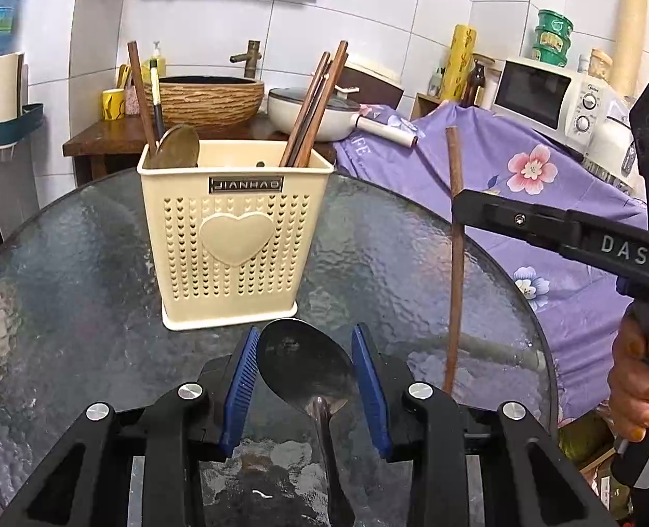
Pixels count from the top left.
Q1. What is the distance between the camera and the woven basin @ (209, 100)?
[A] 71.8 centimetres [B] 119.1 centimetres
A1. A

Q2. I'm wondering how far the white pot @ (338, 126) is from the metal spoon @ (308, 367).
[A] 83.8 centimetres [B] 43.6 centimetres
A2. A

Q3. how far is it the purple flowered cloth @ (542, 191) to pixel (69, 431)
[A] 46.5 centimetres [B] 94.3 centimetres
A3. B

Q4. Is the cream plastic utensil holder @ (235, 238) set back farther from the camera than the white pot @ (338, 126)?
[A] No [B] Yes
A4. A

